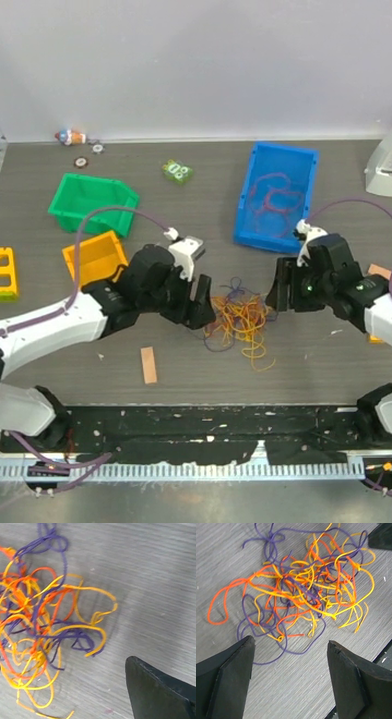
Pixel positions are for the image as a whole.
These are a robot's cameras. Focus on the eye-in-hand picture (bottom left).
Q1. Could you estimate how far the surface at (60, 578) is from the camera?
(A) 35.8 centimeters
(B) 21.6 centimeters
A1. B

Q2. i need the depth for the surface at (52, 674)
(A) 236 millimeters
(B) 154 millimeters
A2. A

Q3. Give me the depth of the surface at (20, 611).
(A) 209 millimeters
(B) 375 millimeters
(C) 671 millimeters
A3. A

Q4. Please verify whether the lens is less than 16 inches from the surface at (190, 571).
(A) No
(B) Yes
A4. B

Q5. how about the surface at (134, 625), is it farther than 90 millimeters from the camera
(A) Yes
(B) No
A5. A

